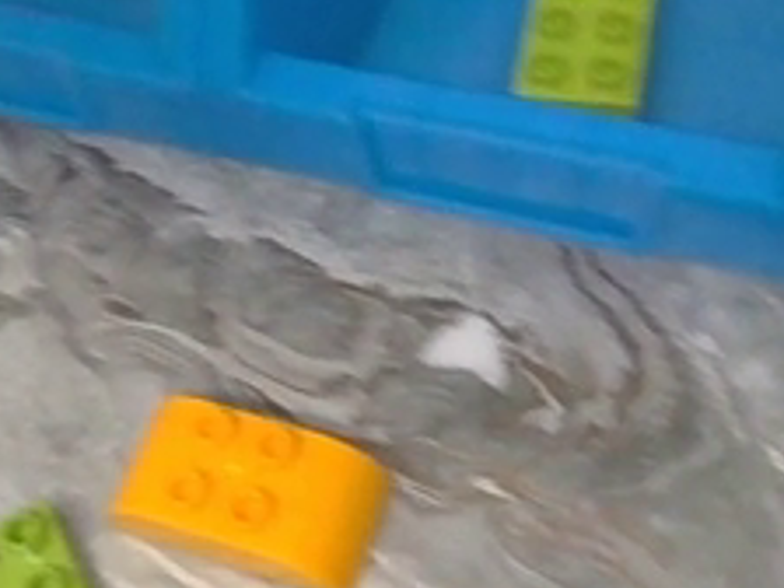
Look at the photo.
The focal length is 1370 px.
**How much jaw opening does the rounded orange block require?
A) 14 millimeters B) 22 millimeters C) 56 millimeters D) 35 millimeters**
D) 35 millimeters

**What is the longest dimension of the rounded orange block?
A) 41 millimeters B) 60 millimeters**
B) 60 millimeters

**Could you estimate how far the blue bin is from the camera?
A) 698 millimeters B) 329 millimeters C) 155 millimeters**
B) 329 millimeters

